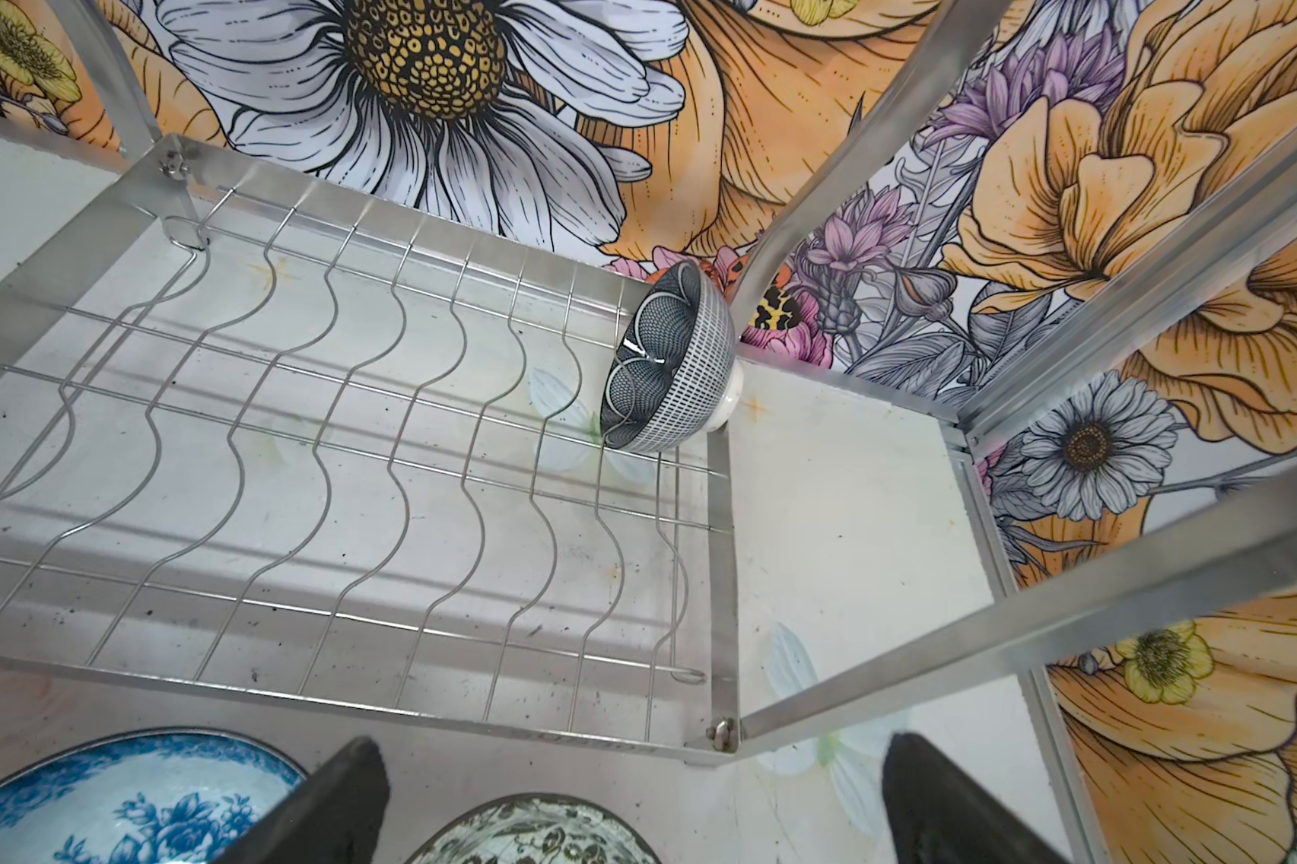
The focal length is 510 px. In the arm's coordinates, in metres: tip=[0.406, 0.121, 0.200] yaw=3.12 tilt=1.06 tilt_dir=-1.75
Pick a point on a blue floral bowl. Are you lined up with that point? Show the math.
Blue floral bowl: at (104, 824)
Spot straight below the gripper: (548, 796)
Gap right in the image: about -0.146 m
Gap up in the image: about -0.006 m
Image right, in the arm's axes = (cos(yaw), sin(yaw)) = (cos(3.12), sin(3.12)) = (-1.000, 0.022)
Image up, in the arm's axes = (-sin(yaw), cos(yaw)) = (-0.022, -1.000)
Move = gap right * image right + gap up * image up = -0.146 * (-1.000, 0.022) + (-0.006) * (-0.022, -1.000) = (0.146, 0.003) m
Target = tip + move = (0.406, 0.121) + (0.146, 0.003) = (0.552, 0.124) m
Distance to move = sqrt(0.146^2 + 0.003^2) = 0.146 m
Lined up (within 0.02 m)? 0.146 >= 0.02, so no
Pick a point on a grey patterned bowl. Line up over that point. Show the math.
Grey patterned bowl: at (672, 386)
Spot straight below the gripper: (548, 796)
Gap right in the image: about 0.045 m
Gap up in the image: about 0.168 m
Image right, in the arm's axes = (cos(yaw), sin(yaw)) = (cos(3.12), sin(3.12)) = (-1.000, 0.022)
Image up, in the arm's axes = (-sin(yaw), cos(yaw)) = (-0.022, -1.000)
Move = gap right * image right + gap up * image up = 0.045 * (-1.000, 0.022) + 0.168 * (-0.022, -1.000) = (-0.049, -0.167) m
Target = tip + move = (0.406, 0.121) + (-0.049, -0.167) = (0.357, -0.046) m
Distance to move = sqrt((-0.049)^2 + (-0.167)^2) = 0.174 m
Lined up already (within 0.02 m)? 0.174 >= 0.02, so no
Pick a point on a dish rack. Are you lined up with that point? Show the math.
Dish rack: at (271, 478)
Spot straight below the gripper: (548, 796)
Gap right in the image: about -0.158 m
Gap up in the image: about 0.148 m
Image right, in the arm's axes = (cos(yaw), sin(yaw)) = (cos(3.12), sin(3.12)) = (-1.000, 0.022)
Image up, in the arm's axes = (-sin(yaw), cos(yaw)) = (-0.022, -1.000)
Move = gap right * image right + gap up * image up = -0.158 * (-1.000, 0.022) + 0.148 * (-0.022, -1.000) = (0.155, -0.151) m
Target = tip + move = (0.406, 0.121) + (0.155, -0.151) = (0.561, -0.030) m
Distance to move = sqrt(0.155^2 + (-0.151)^2) = 0.216 m
Lined up (within 0.02 m)? 0.216 >= 0.02, so no
